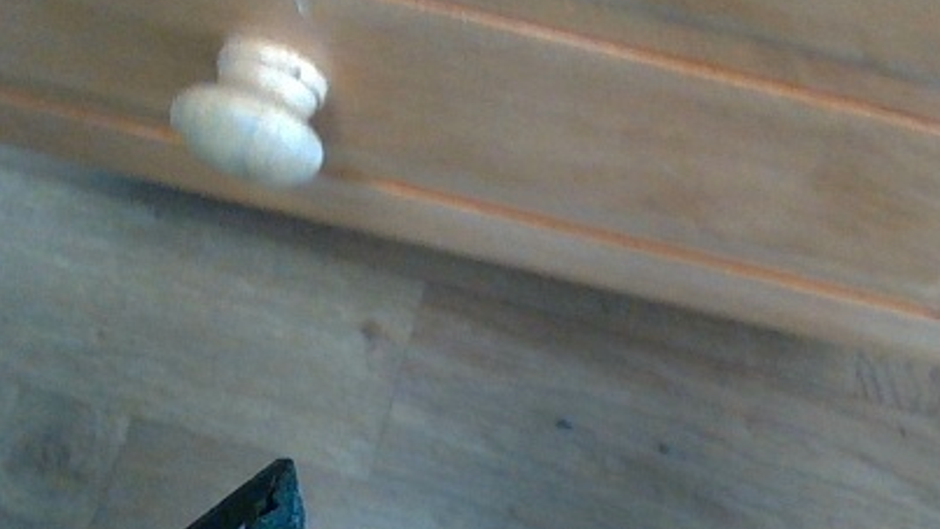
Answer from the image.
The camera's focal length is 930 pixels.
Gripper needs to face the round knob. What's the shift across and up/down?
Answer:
6.7 centimeters to the left; 1.4 centimeters up
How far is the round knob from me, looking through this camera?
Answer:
Around 15.6 centimeters
